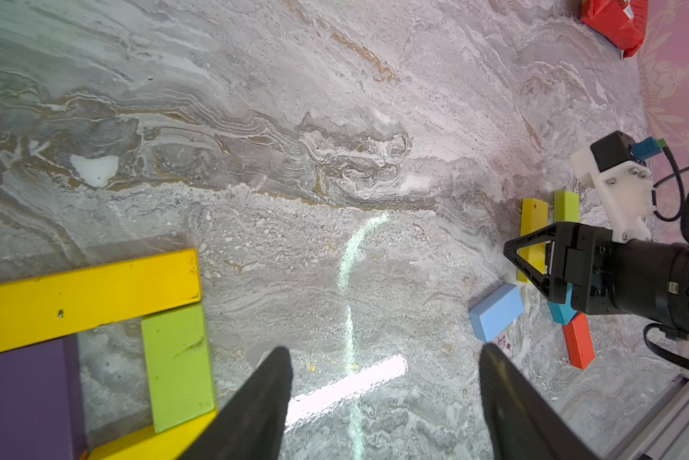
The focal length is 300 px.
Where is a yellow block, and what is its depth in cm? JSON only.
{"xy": [61, 302], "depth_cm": 15.1}
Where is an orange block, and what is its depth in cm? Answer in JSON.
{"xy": [576, 330], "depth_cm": 35.9}
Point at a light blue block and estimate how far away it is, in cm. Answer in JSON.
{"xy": [500, 309], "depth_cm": 30.0}
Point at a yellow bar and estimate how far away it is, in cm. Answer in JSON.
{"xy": [535, 208], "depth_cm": 33.9}
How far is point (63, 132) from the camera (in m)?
0.168
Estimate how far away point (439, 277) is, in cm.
28.5
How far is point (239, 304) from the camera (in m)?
0.203
